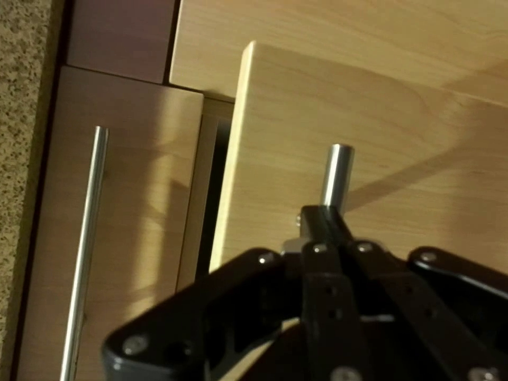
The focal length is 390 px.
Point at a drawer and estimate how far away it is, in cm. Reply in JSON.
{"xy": [147, 112], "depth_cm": 34.4}
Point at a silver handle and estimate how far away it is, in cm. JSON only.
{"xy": [76, 306], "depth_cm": 31.0}
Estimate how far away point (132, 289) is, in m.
0.351
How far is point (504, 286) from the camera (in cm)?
10.6
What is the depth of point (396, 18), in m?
0.403
